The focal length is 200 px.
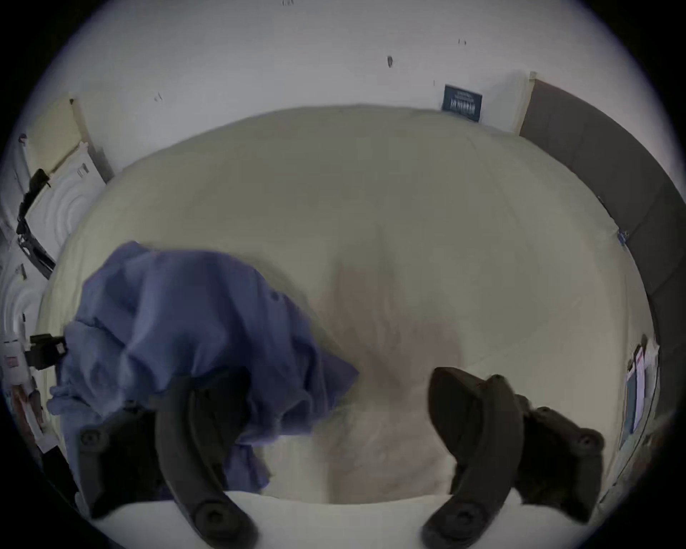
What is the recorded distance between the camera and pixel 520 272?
14.8 cm

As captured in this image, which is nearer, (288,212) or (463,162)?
(288,212)

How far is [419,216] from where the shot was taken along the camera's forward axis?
188mm

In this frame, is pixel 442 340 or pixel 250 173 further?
pixel 250 173

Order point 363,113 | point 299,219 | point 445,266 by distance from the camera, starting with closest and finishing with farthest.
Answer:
1. point 445,266
2. point 299,219
3. point 363,113

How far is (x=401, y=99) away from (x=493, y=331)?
2.679 feet

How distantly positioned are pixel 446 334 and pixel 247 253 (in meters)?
0.172

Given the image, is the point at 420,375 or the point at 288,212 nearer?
the point at 420,375

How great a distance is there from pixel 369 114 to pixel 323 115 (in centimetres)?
12.8

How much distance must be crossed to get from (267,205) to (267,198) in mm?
15

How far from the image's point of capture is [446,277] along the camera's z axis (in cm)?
14.9

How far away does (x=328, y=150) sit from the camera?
280 millimetres

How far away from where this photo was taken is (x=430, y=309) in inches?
5.34

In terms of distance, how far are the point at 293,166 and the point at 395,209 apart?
16.2 centimetres

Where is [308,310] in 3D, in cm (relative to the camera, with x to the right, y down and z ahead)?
(-2.4, 2.5, 13.9)

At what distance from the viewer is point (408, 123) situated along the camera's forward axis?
1.255 feet

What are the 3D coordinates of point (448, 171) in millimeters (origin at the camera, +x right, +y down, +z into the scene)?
(152, -149, 242)

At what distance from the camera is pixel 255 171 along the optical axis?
0.255 metres

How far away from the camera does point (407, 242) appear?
0.554ft

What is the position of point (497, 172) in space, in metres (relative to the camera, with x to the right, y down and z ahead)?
(0.265, -0.176, 0.253)

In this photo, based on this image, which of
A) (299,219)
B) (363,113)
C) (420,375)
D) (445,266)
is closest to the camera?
(420,375)

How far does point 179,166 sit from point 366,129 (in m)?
0.439

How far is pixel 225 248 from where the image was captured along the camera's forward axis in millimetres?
172
